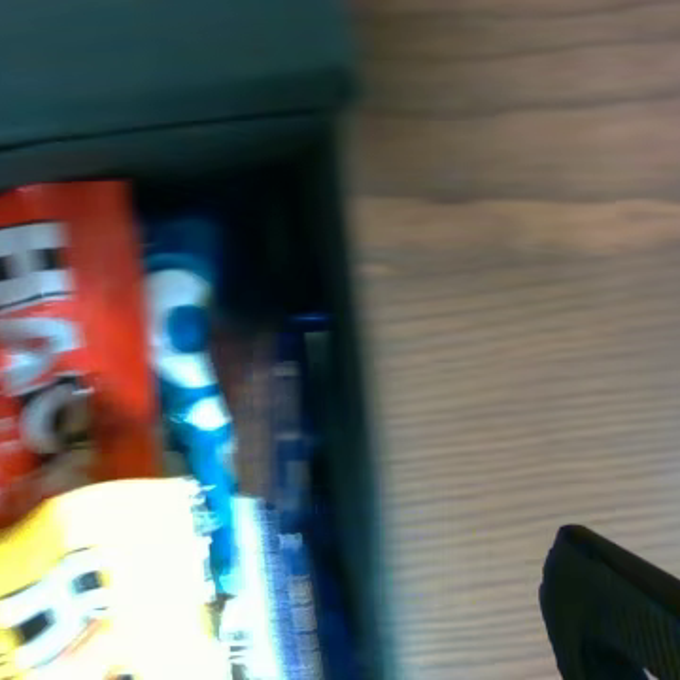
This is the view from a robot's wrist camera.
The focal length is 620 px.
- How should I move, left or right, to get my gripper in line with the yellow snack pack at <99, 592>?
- Left!
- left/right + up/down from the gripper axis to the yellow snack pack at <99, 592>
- 3.2 cm left and 3.1 cm down
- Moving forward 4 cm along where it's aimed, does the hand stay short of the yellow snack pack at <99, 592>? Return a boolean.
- false
